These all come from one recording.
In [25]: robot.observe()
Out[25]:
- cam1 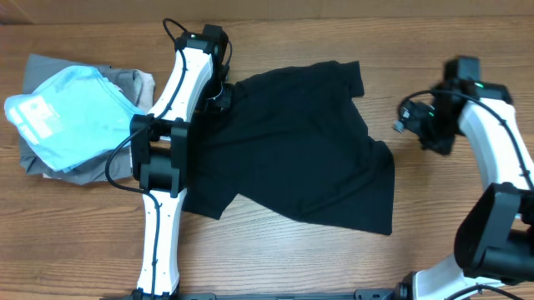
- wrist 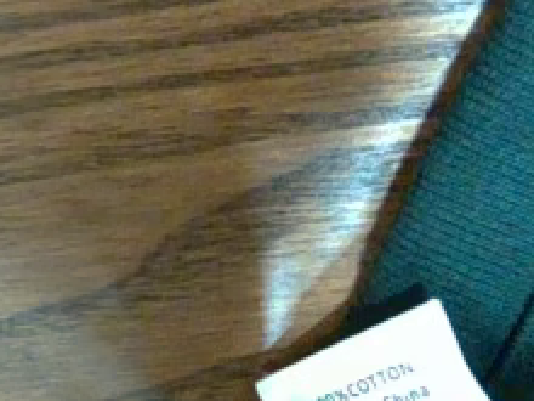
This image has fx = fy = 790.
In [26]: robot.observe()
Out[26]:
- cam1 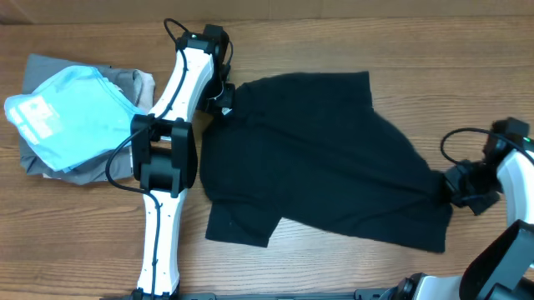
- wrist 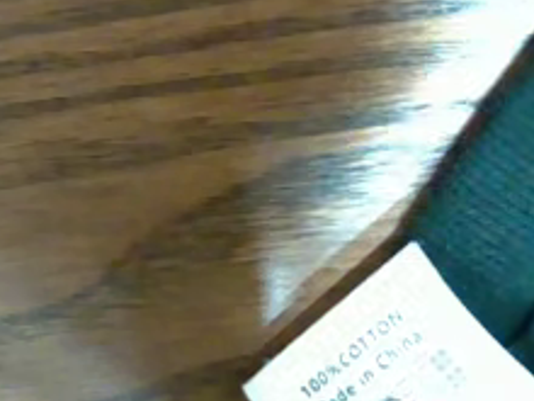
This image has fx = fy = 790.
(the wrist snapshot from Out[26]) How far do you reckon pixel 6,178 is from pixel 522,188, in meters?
0.052 metres.
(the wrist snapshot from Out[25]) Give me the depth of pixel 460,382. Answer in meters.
0.082 metres.
